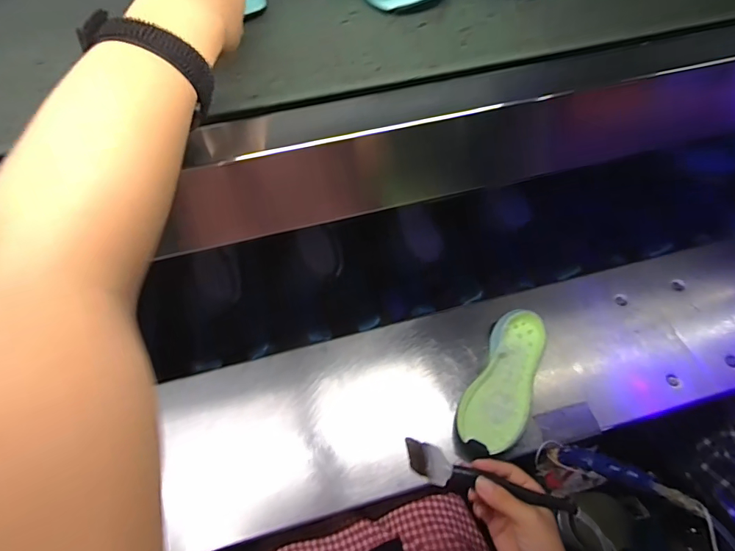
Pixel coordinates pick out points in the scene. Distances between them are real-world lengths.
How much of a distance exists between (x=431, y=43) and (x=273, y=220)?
45.9 centimetres

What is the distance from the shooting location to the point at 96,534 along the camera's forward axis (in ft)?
0.440

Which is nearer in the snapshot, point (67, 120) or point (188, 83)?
point (67, 120)

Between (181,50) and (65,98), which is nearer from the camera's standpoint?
(65,98)

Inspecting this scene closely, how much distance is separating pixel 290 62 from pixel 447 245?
0.492m

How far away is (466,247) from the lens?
31.23 inches

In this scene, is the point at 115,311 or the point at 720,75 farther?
the point at 720,75

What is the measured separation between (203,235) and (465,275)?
1.543 ft

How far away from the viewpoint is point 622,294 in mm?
721

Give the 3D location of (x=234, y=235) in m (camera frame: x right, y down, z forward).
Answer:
(-0.233, -0.070, 0.745)

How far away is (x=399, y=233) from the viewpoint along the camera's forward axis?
2.647 ft

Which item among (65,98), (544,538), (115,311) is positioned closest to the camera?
(115,311)

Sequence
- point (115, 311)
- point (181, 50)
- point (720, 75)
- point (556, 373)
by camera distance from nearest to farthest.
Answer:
point (115, 311), point (181, 50), point (556, 373), point (720, 75)

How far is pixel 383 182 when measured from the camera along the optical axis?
76.5 cm

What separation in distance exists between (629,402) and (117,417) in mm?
698

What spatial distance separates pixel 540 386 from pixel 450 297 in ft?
0.742

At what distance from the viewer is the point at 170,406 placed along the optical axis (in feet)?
1.985

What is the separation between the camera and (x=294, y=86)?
35.6 cm

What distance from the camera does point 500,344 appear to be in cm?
64.2

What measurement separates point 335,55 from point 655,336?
0.646 meters

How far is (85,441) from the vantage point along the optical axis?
144 millimetres

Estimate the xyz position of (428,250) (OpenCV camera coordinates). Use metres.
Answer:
(0.114, -0.048, 0.801)

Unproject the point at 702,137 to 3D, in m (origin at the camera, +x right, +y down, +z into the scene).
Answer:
(0.635, -0.261, 0.805)
